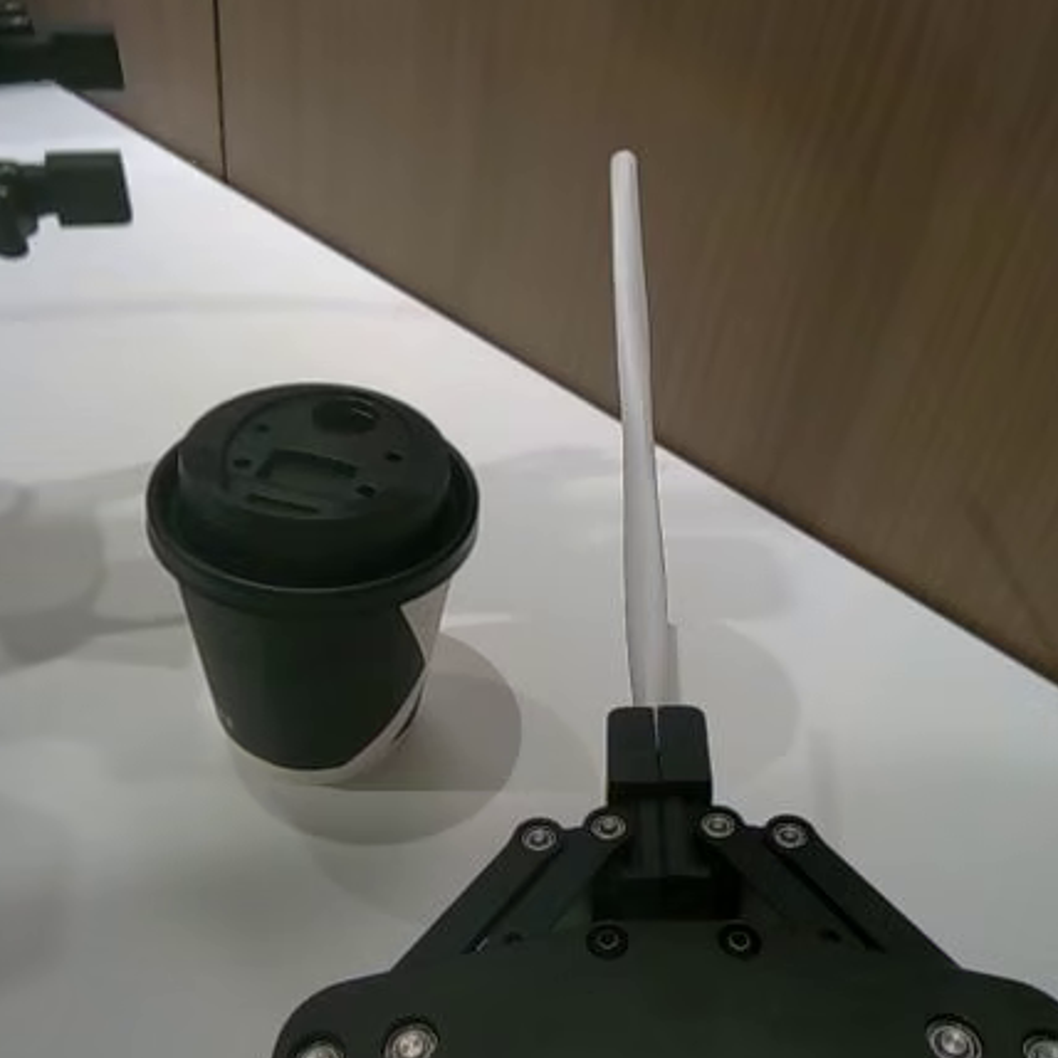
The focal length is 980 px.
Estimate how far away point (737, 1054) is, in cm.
10.0
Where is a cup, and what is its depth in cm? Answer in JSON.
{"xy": [310, 507], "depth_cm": 24.6}
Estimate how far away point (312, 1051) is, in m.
0.103
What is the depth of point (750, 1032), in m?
0.102
